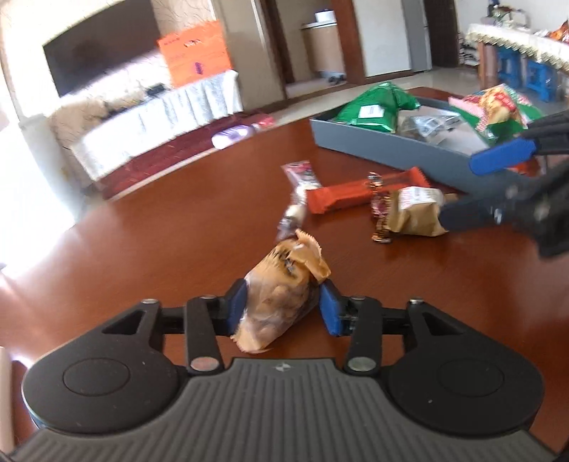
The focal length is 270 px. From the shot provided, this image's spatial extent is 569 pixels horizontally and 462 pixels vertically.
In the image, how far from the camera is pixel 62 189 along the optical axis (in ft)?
4.71

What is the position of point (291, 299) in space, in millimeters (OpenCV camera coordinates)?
(4, 39, 131)

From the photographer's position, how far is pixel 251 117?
6.787 ft

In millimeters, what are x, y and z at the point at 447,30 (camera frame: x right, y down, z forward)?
(2867, -3361, 3079)

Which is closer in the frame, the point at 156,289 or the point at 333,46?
the point at 156,289

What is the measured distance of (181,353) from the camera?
147 mm

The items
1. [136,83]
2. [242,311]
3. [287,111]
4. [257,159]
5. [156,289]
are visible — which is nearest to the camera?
[242,311]

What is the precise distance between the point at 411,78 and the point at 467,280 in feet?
11.39

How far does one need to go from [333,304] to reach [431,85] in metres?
3.17

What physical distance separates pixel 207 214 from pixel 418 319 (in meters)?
0.26

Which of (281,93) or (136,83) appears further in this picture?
(281,93)

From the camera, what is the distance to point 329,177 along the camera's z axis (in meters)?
0.29

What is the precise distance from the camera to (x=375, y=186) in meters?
0.23

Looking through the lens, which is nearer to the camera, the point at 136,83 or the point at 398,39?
the point at 136,83

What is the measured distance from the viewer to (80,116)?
157.8 centimetres

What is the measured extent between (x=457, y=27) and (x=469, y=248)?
17.319 ft

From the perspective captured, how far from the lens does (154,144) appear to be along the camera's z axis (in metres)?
1.64

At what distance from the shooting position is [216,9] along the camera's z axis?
1.60 meters

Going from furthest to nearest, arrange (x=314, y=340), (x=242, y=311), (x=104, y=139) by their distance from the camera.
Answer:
(x=104, y=139) → (x=314, y=340) → (x=242, y=311)

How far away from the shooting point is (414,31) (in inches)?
101.60

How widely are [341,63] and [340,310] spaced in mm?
3521

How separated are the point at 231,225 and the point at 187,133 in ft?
5.55

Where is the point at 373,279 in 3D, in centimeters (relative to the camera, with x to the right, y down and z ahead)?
(6.4, 4.1, 17.9)
